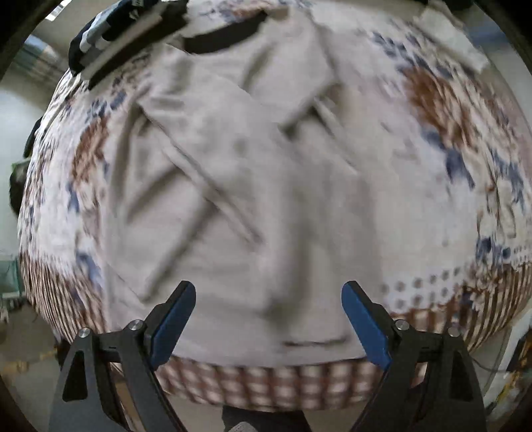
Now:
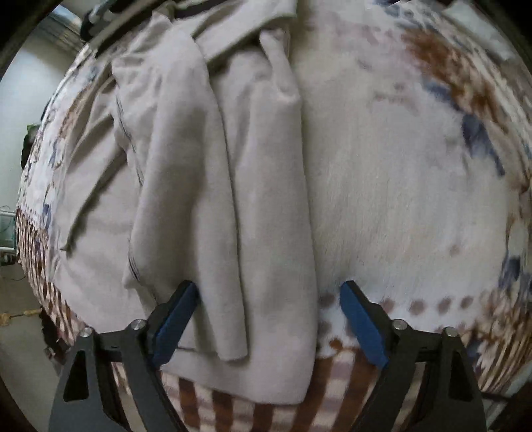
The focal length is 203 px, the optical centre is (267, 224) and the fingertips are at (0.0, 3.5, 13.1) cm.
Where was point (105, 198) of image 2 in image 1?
[197, 246]
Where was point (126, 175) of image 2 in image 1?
[220, 224]
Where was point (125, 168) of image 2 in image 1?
[215, 217]
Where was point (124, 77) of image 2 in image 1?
[172, 124]
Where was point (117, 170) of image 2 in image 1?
[204, 219]
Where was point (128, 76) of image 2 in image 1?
[177, 123]
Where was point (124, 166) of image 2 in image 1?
[214, 216]
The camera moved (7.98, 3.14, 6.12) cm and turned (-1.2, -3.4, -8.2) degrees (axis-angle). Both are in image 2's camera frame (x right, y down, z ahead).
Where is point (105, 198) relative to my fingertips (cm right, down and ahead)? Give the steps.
Match in image 1: (197, 246)
Lens distortion: too large to triangulate
Depth by eye ≈ 13.8 cm
Right of the camera ≈ -14.4 cm
Down from the camera ≈ -2.3 cm
From the fingertips = (right, down, depth) − fingertips = (-14.4, -2.3, 13.8) − (0.0, 3.5, 13.1) = (-14.4, -5.8, 0.7) cm
Between the fingers? no
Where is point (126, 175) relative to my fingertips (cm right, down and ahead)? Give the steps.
Match in image 1: (220, 224)
Lens distortion: too large to triangulate
Depth by eye ≈ 13.7 cm
Right of the camera ≈ -11.8 cm
Down from the camera ≈ -4.1 cm
From the fingertips = (right, down, depth) − fingertips = (-11.8, -4.1, 13.7) − (0.0, 3.5, 13.1) = (-11.8, -7.6, 0.6) cm
Between the fingers? no
